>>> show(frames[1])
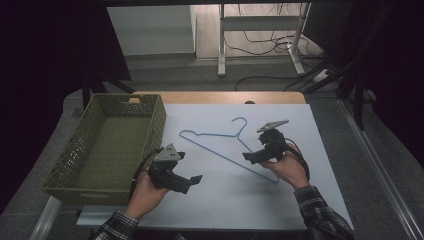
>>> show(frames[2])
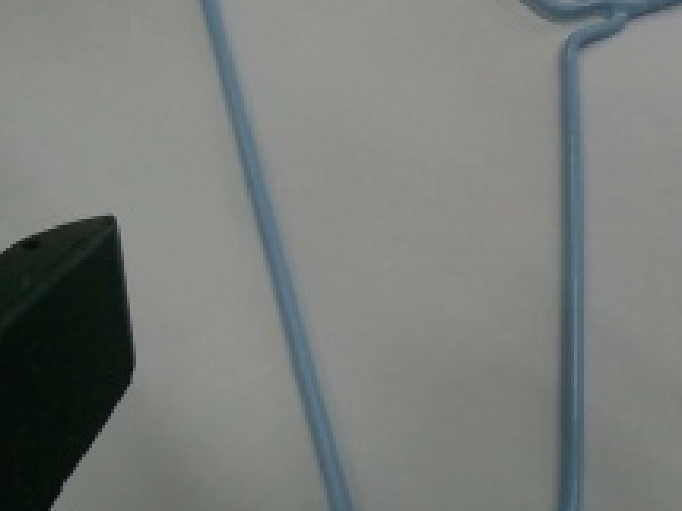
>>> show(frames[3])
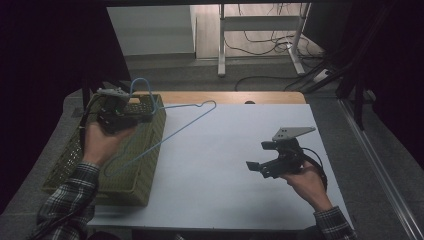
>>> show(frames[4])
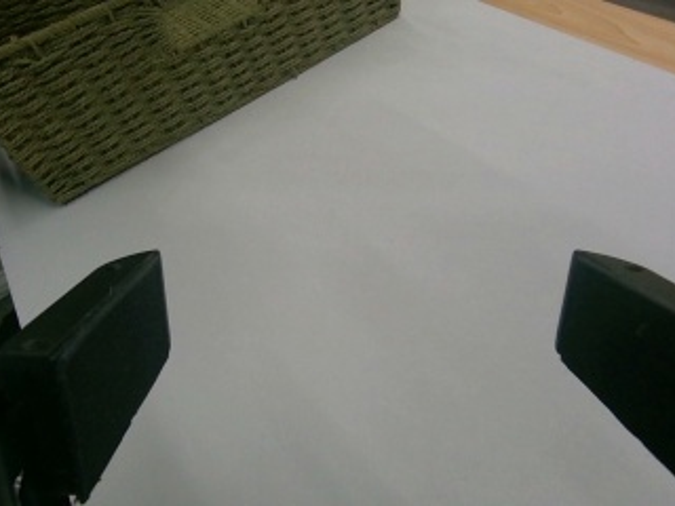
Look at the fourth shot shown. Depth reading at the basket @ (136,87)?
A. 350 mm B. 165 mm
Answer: A
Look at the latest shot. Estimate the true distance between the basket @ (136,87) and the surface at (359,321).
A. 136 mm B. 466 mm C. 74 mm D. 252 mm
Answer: D
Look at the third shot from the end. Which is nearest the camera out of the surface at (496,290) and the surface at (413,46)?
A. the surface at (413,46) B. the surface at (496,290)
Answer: B
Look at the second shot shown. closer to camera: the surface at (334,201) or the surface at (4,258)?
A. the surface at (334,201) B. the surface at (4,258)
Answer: B
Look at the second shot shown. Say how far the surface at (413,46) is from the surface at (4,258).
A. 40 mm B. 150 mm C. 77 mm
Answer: B
